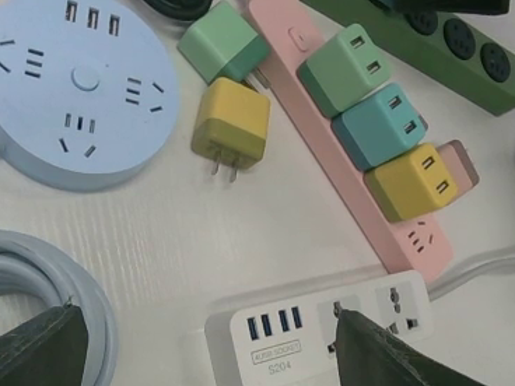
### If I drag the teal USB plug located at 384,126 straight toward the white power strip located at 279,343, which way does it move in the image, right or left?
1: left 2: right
1

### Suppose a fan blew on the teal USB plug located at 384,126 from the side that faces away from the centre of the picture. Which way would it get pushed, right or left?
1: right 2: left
2

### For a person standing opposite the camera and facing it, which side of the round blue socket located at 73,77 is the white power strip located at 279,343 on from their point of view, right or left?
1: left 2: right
1

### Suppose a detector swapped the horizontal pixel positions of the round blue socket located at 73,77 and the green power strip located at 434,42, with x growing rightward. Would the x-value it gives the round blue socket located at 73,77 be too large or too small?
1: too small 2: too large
2

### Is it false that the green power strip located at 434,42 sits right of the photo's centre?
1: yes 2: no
2

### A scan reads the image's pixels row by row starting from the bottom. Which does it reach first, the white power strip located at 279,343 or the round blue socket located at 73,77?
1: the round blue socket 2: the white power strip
2

